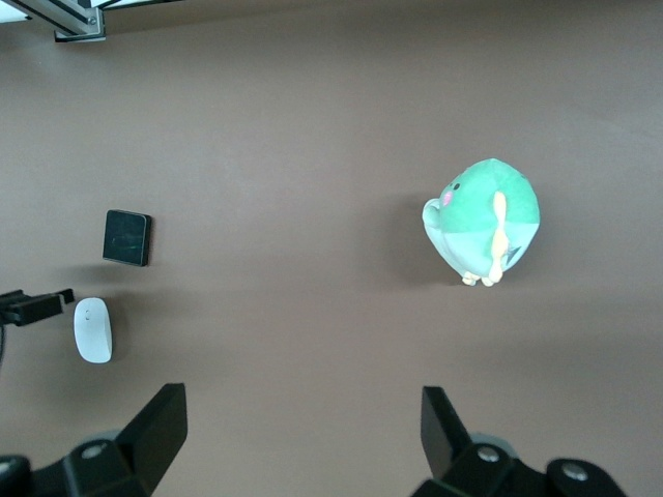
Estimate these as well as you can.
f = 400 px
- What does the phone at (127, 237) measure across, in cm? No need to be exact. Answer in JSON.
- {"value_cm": 8}
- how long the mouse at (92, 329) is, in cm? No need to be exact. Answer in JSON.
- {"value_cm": 11}
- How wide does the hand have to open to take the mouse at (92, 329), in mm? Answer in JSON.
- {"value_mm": 64}
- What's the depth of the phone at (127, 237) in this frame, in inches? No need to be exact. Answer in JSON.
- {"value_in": 26}
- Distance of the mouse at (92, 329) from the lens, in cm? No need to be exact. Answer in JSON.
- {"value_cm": 67}
